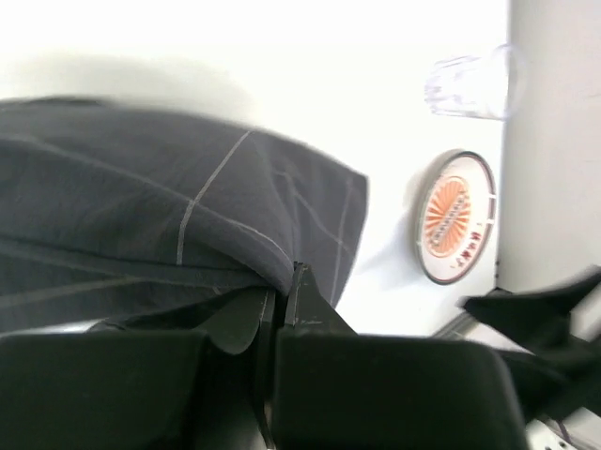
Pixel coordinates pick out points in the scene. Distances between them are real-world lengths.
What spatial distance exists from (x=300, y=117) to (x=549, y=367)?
11.32 inches

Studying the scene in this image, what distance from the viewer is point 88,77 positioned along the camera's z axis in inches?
9.95

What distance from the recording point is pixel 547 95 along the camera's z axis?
0.609m

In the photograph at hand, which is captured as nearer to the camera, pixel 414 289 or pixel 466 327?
pixel 414 289

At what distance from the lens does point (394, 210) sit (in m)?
0.484

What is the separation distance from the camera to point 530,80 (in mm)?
621

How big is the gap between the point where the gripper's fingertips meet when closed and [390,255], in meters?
0.372

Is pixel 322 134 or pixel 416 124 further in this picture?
pixel 416 124

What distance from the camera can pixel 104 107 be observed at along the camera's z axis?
250mm

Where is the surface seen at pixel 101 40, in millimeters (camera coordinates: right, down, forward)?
(-138, -131, 253)

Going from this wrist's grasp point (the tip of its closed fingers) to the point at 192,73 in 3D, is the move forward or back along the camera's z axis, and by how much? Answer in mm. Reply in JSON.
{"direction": "forward", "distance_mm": 142}

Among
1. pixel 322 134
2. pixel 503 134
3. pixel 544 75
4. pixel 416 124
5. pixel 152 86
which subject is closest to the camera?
pixel 152 86

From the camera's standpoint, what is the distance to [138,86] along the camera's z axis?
0.271m

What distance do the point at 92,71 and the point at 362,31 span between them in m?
0.272

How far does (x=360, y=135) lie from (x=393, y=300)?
24.3cm

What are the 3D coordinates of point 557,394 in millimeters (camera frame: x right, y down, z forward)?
(172, 111, 244)

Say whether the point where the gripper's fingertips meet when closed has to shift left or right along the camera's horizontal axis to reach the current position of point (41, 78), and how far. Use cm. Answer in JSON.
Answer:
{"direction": "left", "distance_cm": 16.3}

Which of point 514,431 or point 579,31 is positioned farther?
point 579,31

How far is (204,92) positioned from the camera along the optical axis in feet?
0.987

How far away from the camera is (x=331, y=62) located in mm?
374

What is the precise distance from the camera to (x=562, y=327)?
322mm

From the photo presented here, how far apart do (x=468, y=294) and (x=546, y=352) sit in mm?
431

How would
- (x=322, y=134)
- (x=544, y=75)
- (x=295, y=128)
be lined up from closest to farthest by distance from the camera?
(x=295, y=128), (x=322, y=134), (x=544, y=75)

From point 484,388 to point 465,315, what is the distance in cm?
71.3

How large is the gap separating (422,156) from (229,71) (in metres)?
0.295

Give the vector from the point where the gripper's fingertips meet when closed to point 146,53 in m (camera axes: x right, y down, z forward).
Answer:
(-0.108, -0.146, 0.120)

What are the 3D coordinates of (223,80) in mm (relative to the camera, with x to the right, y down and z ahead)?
(-65, -124, 308)
